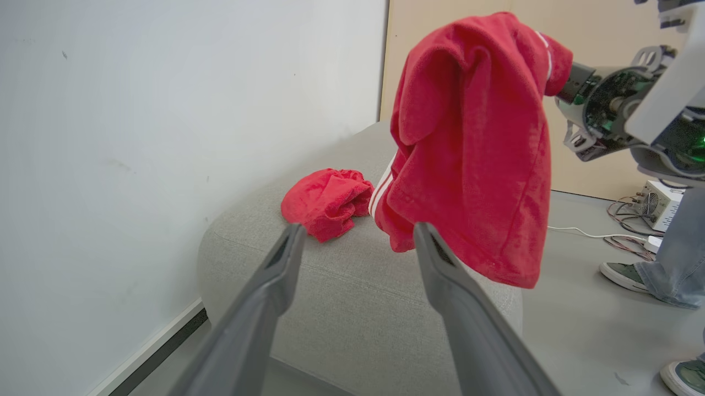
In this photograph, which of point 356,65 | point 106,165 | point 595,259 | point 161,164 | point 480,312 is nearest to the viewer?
point 480,312

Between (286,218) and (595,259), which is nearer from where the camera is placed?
(286,218)

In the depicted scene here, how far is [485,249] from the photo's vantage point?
196 mm

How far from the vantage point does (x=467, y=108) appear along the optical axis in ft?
0.523

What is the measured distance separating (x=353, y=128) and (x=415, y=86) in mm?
1199

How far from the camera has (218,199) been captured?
638 mm

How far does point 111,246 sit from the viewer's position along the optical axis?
0.438 m

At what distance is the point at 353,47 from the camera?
1110mm

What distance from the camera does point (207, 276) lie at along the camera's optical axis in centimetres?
47.6

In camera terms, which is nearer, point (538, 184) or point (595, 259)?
point (538, 184)

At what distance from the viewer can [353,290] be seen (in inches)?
15.13

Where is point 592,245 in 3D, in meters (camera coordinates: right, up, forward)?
(0.944, -0.137, 1.022)

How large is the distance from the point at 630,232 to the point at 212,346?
160.4cm

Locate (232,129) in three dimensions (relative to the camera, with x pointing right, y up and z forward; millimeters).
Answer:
(-284, 192, 629)

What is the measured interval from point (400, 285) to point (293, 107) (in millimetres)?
670

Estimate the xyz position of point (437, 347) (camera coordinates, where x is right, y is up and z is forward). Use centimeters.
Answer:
(11.2, -18.1, 34.9)

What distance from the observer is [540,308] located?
75.5 centimetres

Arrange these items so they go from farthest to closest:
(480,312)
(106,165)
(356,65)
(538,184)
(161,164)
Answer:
1. (356,65)
2. (161,164)
3. (106,165)
4. (538,184)
5. (480,312)

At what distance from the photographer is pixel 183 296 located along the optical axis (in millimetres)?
601

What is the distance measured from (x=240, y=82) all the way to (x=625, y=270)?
1263 millimetres

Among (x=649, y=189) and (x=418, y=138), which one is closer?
(x=418, y=138)

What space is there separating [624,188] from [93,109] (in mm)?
1975

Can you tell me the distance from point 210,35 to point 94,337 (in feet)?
1.961
